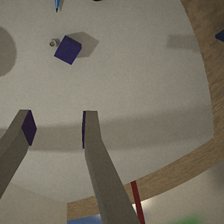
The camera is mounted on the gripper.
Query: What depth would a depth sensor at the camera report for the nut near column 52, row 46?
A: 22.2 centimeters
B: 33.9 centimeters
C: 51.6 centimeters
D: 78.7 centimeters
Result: A
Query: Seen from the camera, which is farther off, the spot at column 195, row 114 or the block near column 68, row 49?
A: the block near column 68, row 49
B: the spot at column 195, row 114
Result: B
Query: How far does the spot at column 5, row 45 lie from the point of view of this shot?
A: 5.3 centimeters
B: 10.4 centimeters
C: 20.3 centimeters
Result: C
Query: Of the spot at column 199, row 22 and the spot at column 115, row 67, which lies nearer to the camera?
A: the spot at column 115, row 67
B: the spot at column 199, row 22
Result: A
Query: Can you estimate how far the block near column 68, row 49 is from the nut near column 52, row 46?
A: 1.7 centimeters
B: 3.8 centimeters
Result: B
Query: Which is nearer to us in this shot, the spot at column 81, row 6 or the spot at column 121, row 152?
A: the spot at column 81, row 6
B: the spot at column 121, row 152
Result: A
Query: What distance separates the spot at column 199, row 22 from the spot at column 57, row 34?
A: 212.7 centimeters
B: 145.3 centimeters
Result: B
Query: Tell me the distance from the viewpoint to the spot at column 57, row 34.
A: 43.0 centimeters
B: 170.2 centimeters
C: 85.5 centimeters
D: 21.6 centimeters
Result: D
